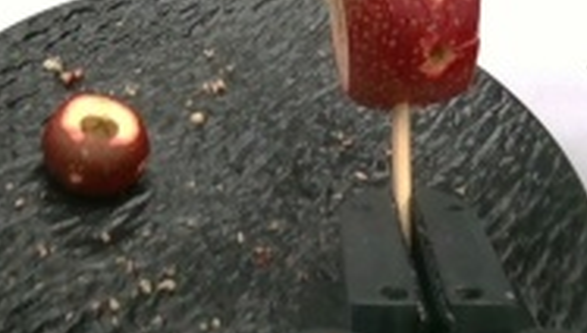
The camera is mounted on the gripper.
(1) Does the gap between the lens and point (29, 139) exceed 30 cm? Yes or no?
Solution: no
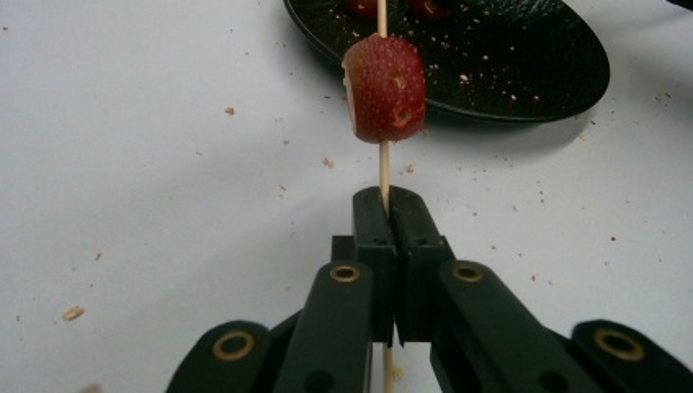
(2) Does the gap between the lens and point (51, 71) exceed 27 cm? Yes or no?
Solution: no
